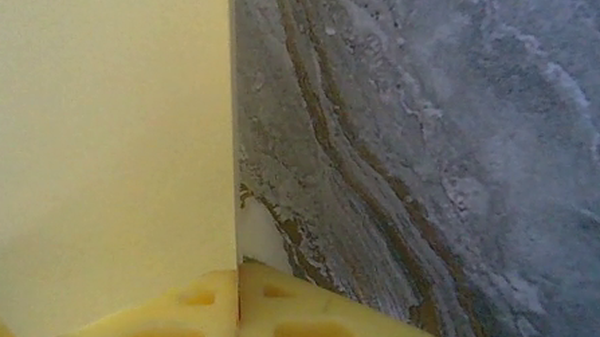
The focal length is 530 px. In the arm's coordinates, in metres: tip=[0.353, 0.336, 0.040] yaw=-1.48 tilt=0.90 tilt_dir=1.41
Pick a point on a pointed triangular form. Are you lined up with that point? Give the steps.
Pointed triangular form: at (15, 36)
Going straight down, the gripper lands at: (317, 252)
Offset right in the picture ≈ -0.007 m
Offset up in the picture ≈ 0.048 m
Picture right, in the arm's axes = (cos(yaw), sin(yaw)) = (cos(-1.48), sin(-1.48)) = (0.091, -0.996)
Picture up, in the arm's axes = (-sin(yaw), cos(yaw)) = (0.996, 0.091)
Move = offset right * picture right + offset up * picture up = -0.007 * (0.091, -0.996) + 0.048 * (0.996, 0.091) = (0.047, 0.011) m
New position = tip + move = (0.353, 0.336) + (0.047, 0.011) = (0.400, 0.347) m
Length of the move = sqrt(0.047^2 + 0.011^2) = 0.048 m
Lined up (within 0.02 m)? 0.048 >= 0.02, so no
